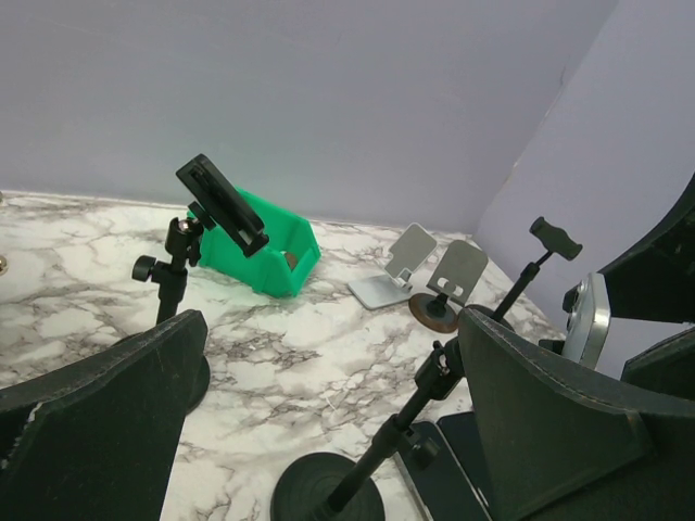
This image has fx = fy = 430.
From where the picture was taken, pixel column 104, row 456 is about 3.5 inches away.
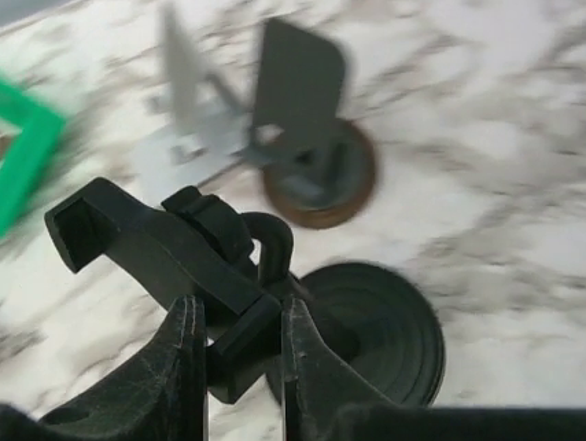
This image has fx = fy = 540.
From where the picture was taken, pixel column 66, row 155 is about 18.9 inches away.
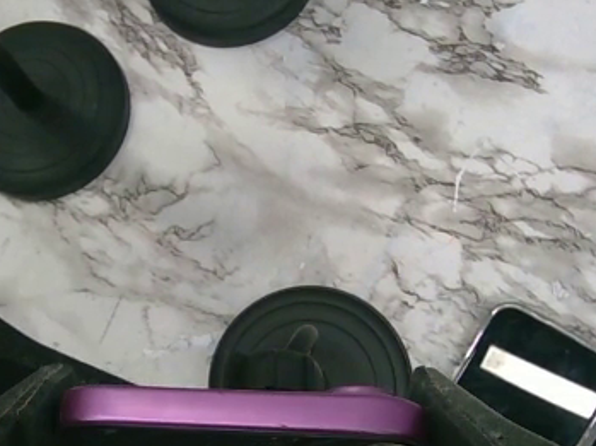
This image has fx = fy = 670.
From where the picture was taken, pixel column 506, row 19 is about 16.4 inches away.
